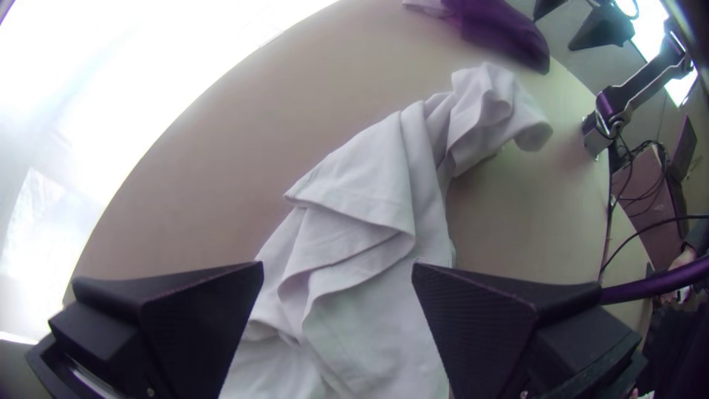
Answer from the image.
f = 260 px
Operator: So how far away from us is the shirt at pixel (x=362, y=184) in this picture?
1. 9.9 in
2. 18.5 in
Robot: 1
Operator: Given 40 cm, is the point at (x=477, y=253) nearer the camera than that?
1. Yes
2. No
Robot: 1
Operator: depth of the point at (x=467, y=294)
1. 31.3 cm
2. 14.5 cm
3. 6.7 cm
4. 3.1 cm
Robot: 3
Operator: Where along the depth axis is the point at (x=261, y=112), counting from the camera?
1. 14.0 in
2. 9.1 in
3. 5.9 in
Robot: 1
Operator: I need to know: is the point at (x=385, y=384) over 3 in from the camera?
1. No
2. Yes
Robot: 2
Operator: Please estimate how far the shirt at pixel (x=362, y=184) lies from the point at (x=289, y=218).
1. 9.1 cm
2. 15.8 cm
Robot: 1
